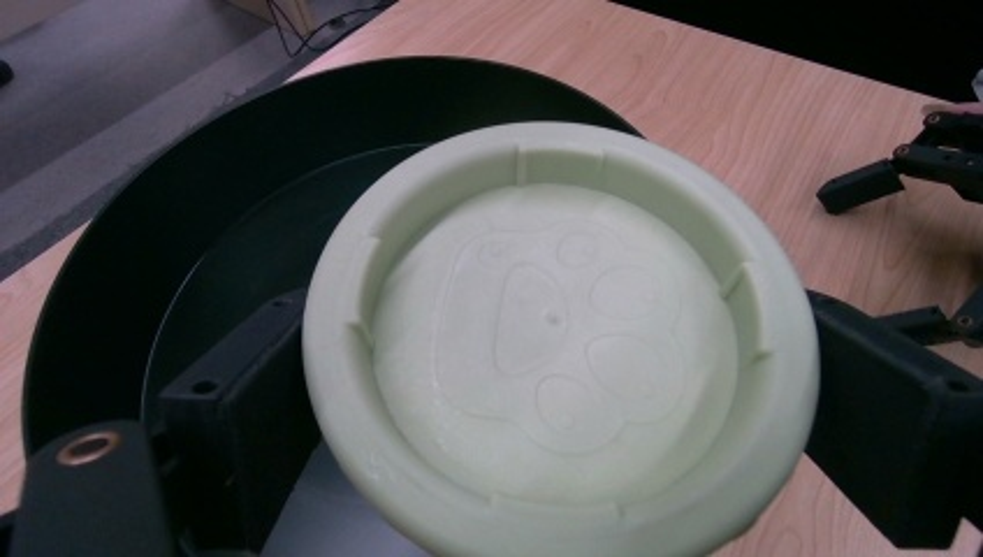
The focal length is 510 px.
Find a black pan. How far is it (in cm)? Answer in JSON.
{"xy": [207, 237], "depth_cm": 29.8}
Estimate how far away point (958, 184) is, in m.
0.270
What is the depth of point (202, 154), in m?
0.280
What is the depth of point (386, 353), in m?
0.081
